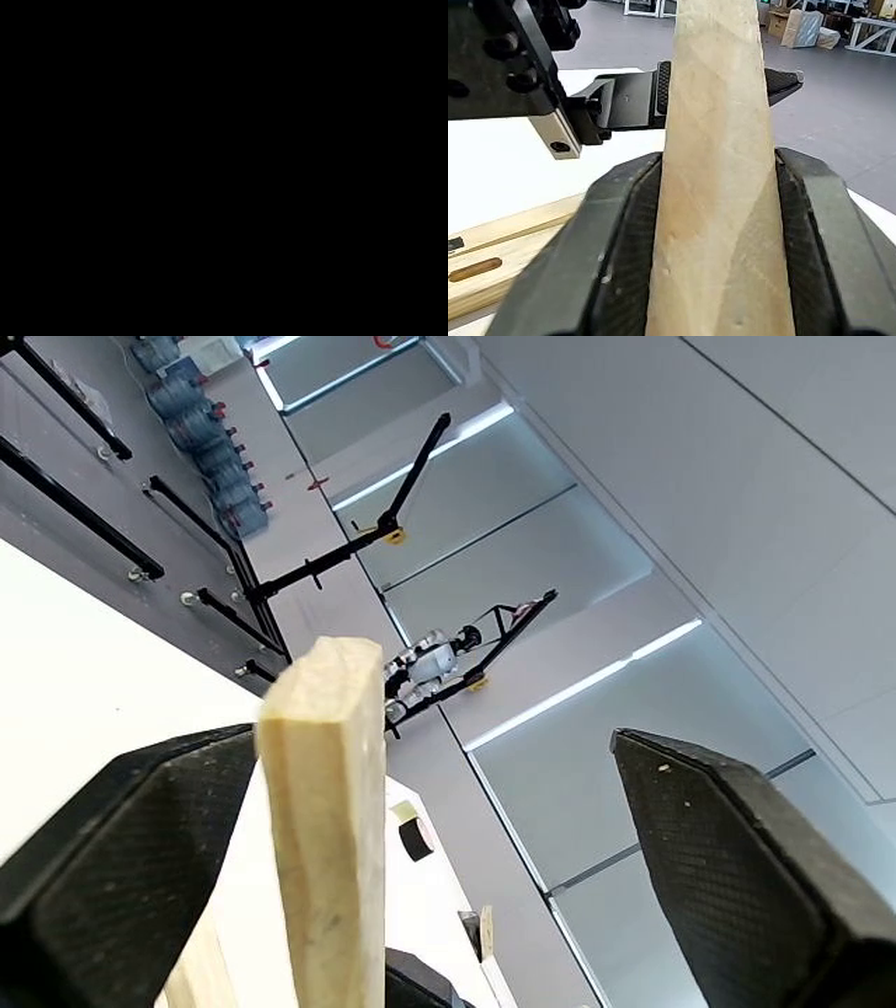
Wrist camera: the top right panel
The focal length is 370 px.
The nearer to the camera, of point 688,322 and the crossbar @ 714,136, is point 688,322.
Comparing point 562,122 with point 728,185, the object at greater depth is point 562,122.
Point 634,318 and the crossbar @ 714,136 sit about 5 cm from each other.
